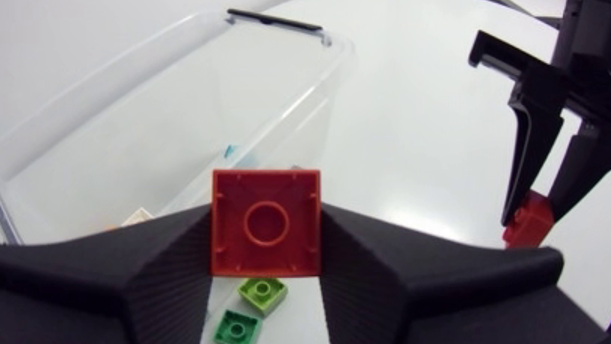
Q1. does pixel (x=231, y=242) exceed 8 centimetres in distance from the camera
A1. Yes.

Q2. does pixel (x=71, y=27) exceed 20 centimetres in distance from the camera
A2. Yes.

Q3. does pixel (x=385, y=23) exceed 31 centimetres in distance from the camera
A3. Yes.

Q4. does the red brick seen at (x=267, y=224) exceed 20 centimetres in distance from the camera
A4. No.

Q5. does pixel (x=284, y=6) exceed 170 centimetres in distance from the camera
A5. No.

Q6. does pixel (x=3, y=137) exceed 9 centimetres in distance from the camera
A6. Yes.

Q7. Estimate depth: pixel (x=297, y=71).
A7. 31 centimetres.

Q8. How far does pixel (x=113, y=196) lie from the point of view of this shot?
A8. 31 centimetres.

